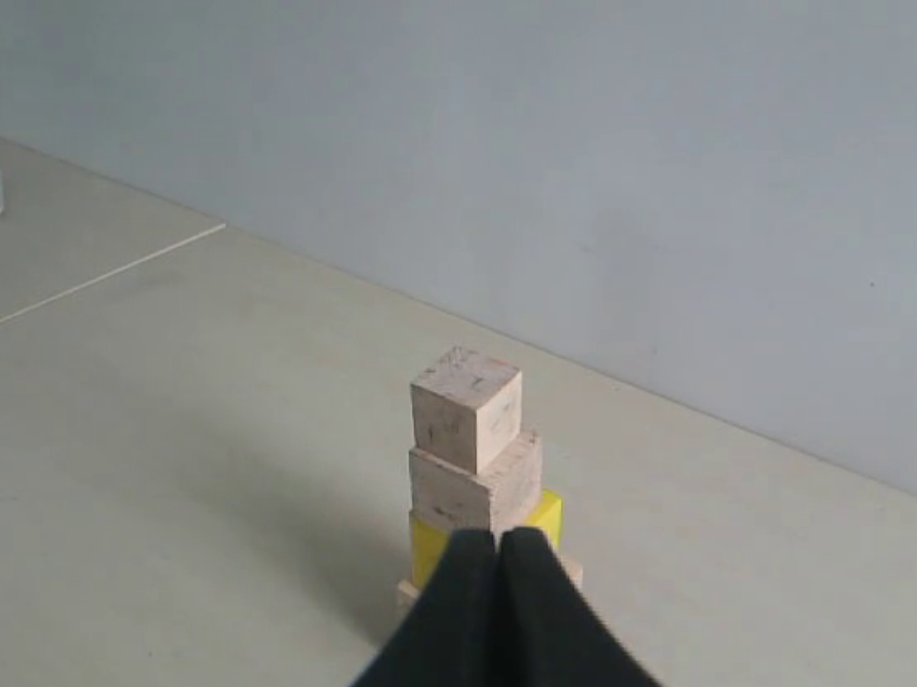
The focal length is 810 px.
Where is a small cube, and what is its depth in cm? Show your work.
Location: (469, 394)
Opposite edges: (413, 383), (519, 431)
Apparent span = √((519 − 413)² + (431 − 383)²) = 116 px
Actual span ≈ 6.1 cm
Distance = focal length × actual span ÷ apparent span = 810 × 6.1 ÷ 116 = 42.6 cm
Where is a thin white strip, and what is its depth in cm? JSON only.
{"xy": [219, 227], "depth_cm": 106.5}
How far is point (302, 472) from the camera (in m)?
0.677
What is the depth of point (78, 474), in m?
0.676
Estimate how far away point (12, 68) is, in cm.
123.4
